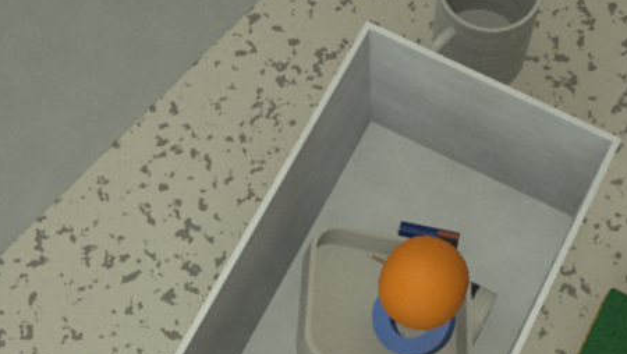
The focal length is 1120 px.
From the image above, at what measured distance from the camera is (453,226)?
930 mm

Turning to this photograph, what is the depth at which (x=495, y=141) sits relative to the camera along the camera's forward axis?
873mm

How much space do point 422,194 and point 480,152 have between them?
65 mm

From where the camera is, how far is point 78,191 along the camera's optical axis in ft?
3.16

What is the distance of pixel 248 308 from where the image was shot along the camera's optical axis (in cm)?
85.4

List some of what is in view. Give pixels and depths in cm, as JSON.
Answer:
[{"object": "mug", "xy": [486, 0], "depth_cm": 98.3}]

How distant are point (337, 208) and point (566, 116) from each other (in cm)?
23.6

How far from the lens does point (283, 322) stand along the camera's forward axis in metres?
0.91

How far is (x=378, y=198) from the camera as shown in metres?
0.94

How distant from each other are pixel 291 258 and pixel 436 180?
14.0cm

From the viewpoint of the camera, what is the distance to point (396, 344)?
791 millimetres

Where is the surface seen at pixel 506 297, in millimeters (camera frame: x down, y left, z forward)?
(98, -157, 907)

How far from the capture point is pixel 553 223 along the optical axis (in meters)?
0.93

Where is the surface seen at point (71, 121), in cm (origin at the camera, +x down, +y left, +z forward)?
(-8.7, 38.3, 184.5)
